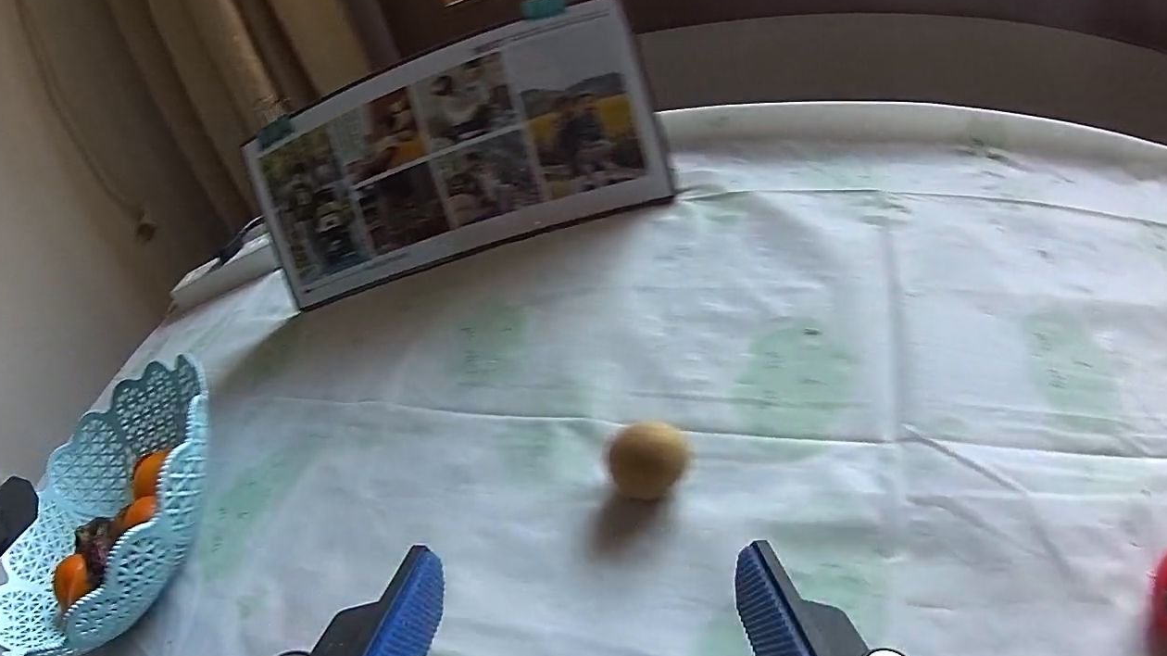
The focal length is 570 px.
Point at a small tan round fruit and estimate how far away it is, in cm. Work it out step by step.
Pixel: (646, 459)
Edges: (608, 475), (690, 447)
Apparent span = sqrt((690 - 608)^2 + (475 - 447)^2) = 87 px
Actual span: about 2.8 cm
Distance from the camera = focal length * actual span / apparent span = 570 * 2.8 / 87 = 18.3 cm
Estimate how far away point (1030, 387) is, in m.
0.169
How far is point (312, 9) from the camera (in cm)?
57.8
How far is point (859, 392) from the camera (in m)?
0.196
